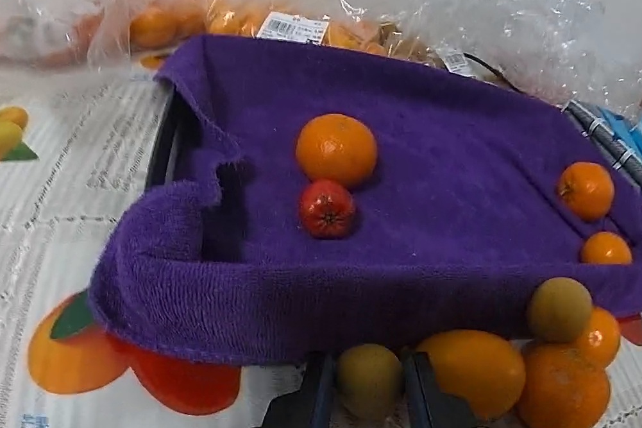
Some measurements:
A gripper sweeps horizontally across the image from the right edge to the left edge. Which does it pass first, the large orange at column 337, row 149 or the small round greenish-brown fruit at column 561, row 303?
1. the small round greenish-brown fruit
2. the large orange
1
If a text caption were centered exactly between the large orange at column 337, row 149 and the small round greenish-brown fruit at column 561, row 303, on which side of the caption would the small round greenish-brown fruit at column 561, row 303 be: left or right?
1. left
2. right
2
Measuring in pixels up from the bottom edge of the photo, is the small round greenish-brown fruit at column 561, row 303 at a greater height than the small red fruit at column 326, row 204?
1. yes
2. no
2
